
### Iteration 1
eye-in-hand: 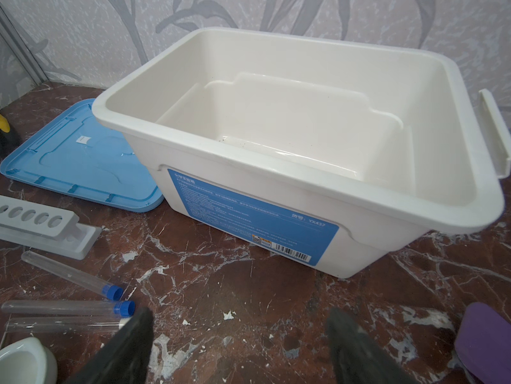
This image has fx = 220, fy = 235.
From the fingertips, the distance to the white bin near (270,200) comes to 11.4 cm.

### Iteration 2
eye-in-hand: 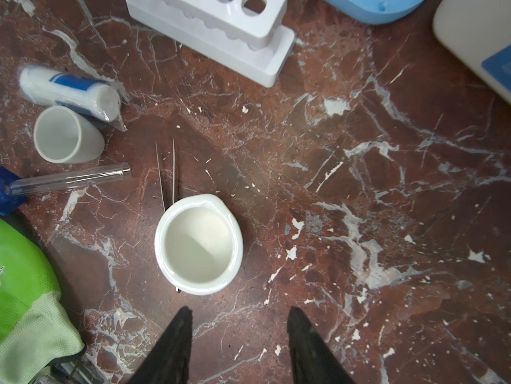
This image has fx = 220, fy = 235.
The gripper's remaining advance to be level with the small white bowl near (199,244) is 8.8 cm.
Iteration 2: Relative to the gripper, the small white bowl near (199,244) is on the left.

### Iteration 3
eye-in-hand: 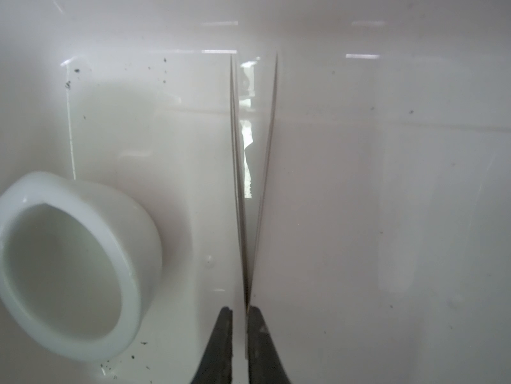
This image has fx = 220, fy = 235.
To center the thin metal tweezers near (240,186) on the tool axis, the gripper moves 0.2 cm right and 4.6 cm up.
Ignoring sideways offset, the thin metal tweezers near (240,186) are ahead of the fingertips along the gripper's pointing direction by 2.7 cm.

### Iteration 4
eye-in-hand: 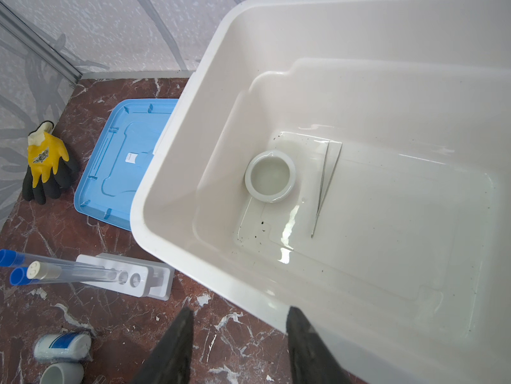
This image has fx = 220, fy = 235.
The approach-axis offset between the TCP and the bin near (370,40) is 16.1 cm.
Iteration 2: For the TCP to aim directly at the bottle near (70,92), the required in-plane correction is 14.2 cm left and 7.7 cm up.
